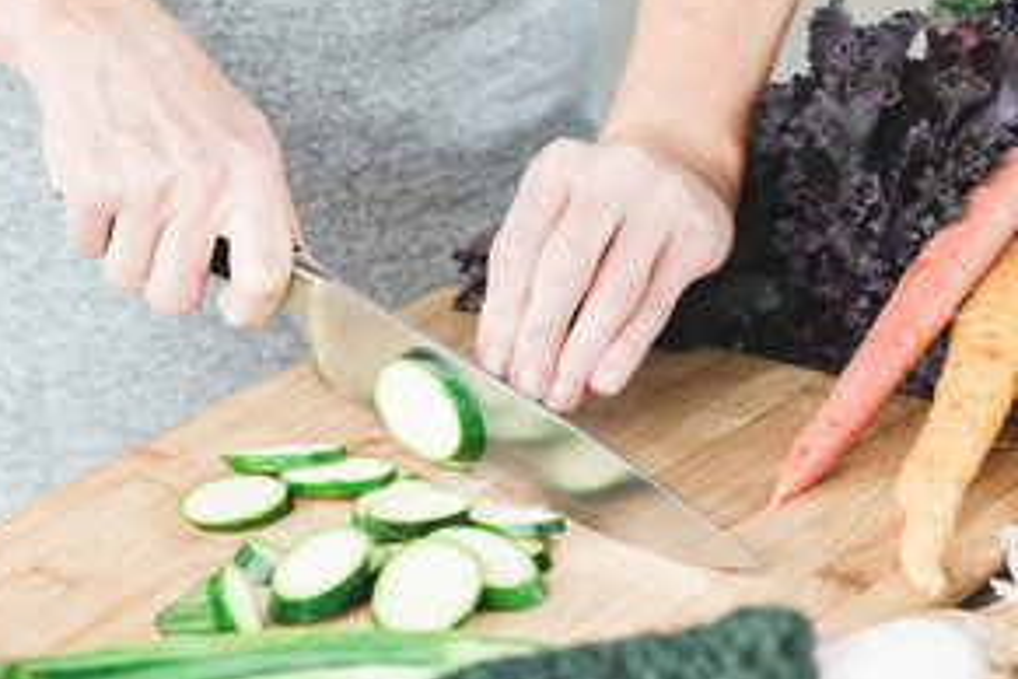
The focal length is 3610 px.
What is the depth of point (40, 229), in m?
1.642
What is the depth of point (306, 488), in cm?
148.7
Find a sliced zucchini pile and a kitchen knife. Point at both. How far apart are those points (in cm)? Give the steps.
Sliced zucchini pile: at (379, 533), depth ~ 144.9 cm
Kitchen knife: at (509, 425), depth ~ 146.1 cm
Offset across the image ~ 6.8 cm
Depth offset = 146.1 - 144.9 = 1.2 cm
Distance = sqrt(offset across the image**2 + depth offset**2) = sqrt(6.8**2 + 1.2**2) = 6.9 cm
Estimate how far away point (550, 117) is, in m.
1.804
